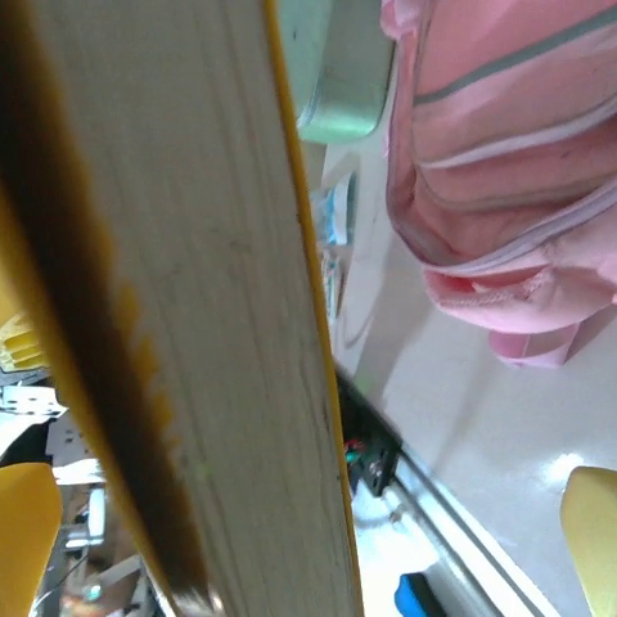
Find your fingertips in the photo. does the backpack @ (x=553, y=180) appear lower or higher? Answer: higher
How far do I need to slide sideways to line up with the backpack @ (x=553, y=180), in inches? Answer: right by 5.0 in
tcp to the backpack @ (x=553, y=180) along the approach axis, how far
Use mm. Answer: 195 mm
